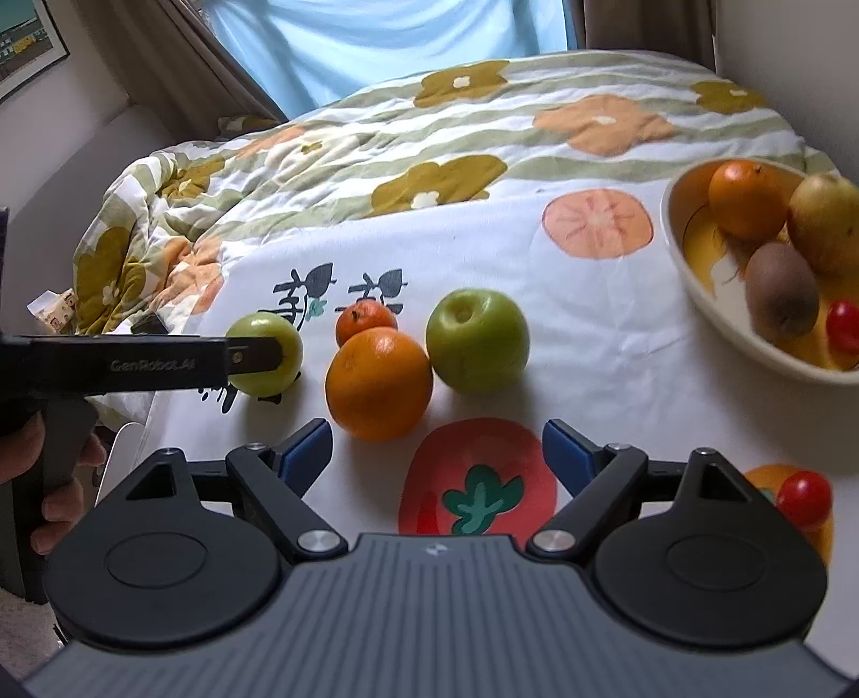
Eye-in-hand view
The physical width of the large orange at [378, 383] comes out to five centimetres.
Along the camera's viewing axis, the printed tomato at [477, 478] is nineteen centimetres out.
Straight-line distance, the darker green apple at [477, 339] to the white cloth at [590, 333]: eight centimetres.
The segment joining the cream bowl at [692, 279] and the printed tomato at [477, 478] has a length of fifteen centimetres.
Measured across, the darker green apple at [477, 339] comes to five centimetres.
